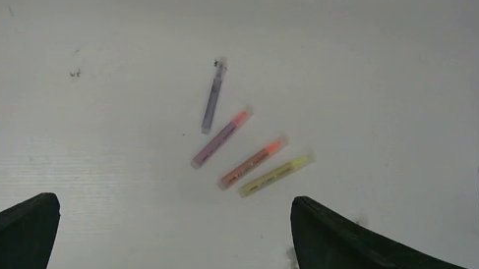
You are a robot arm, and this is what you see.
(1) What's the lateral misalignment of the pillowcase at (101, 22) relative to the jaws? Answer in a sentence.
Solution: This photo doesn't show any pillowcase.
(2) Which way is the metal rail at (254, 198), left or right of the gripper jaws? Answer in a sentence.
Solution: I can't find the metal rail in this picture.
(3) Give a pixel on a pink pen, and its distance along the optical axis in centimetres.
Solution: (220, 138), 50.2 centimetres
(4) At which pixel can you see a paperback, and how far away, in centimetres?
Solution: I can't find the paperback in this picture.
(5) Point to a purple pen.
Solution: (212, 95)
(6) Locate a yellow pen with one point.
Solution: (274, 174)
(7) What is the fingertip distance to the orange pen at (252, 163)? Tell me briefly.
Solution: About 35.2 centimetres from the orange pen at (252, 163).
